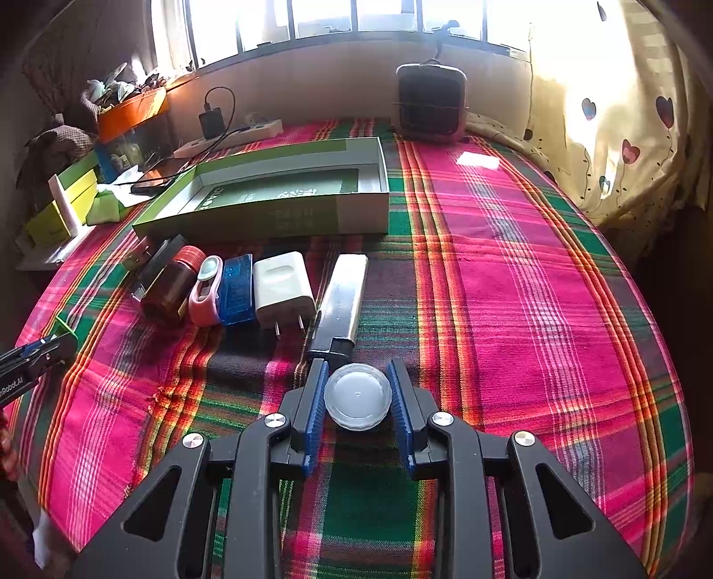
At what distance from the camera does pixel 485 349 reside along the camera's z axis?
134mm

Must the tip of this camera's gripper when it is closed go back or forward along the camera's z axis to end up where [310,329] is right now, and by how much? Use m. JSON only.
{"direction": "forward", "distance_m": 0.021}

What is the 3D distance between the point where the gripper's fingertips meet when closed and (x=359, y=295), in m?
0.046

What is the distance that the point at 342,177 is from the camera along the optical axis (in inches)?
10.98

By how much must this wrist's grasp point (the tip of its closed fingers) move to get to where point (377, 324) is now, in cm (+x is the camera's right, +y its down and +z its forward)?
(1.1, -2.2, 2.2)

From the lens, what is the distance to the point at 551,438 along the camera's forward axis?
9.5cm

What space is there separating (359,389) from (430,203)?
192 millimetres

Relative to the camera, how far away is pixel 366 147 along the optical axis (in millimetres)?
283

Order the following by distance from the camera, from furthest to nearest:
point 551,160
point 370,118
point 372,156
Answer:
point 370,118 → point 551,160 → point 372,156

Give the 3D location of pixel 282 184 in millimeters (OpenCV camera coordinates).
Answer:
(-80, -126, 277)

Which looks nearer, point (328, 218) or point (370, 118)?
point (328, 218)

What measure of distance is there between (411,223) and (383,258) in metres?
0.051

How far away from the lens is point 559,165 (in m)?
0.387

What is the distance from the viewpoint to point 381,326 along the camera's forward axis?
150 millimetres

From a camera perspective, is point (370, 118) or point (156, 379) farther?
point (370, 118)

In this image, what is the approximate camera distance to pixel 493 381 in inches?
4.78

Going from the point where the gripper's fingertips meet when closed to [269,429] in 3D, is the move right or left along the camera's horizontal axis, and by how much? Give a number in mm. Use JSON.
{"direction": "left", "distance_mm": 27}

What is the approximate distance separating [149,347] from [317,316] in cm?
12.1

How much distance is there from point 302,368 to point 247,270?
0.075 m

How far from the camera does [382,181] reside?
23.2 centimetres

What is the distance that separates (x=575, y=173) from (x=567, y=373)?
475 millimetres

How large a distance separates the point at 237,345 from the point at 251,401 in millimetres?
36

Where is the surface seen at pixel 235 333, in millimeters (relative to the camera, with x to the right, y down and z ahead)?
(-71, 21, 151)

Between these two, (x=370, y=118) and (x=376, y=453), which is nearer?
(x=376, y=453)

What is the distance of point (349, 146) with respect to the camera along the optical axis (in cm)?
28.3

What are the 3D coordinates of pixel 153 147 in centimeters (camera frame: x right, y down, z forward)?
(-54.3, -40.9, 50.4)

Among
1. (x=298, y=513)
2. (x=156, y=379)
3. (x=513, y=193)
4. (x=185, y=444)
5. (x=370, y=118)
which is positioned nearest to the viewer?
(x=185, y=444)
